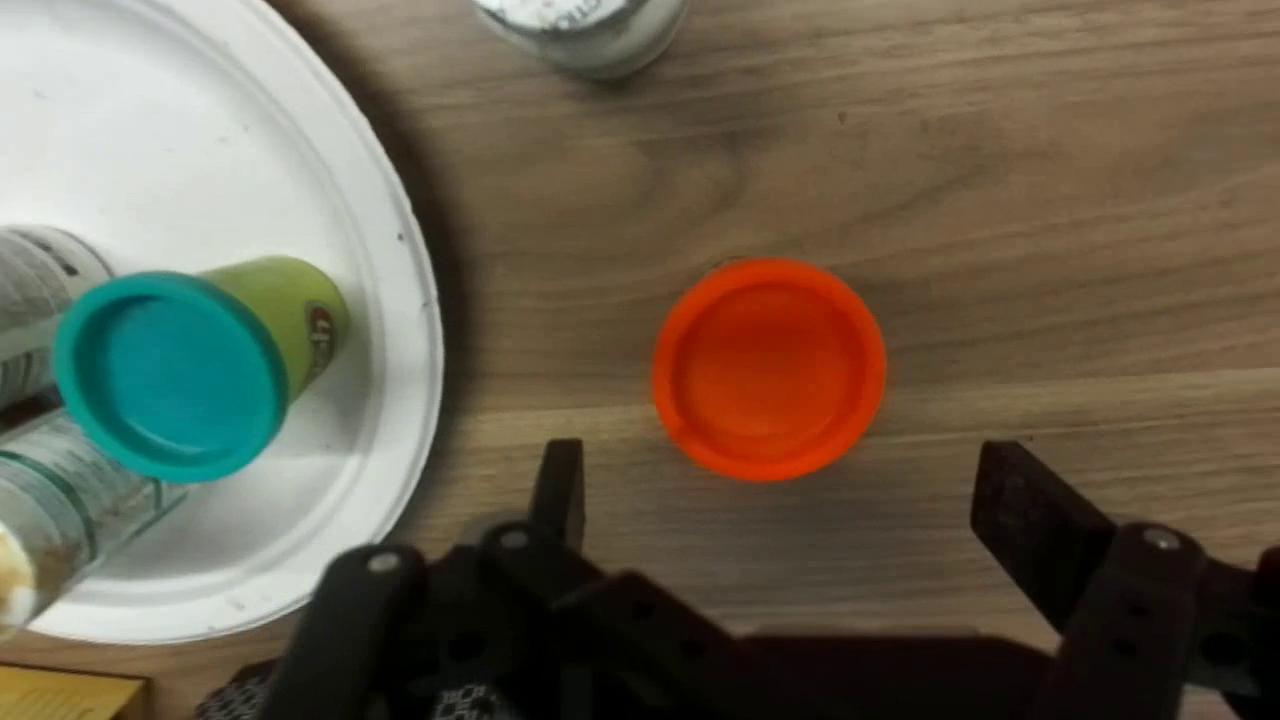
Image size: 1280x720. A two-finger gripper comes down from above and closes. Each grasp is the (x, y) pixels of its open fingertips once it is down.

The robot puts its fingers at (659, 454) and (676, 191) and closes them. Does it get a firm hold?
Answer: Yes

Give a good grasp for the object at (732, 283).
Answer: [[620, 384], [896, 290]]

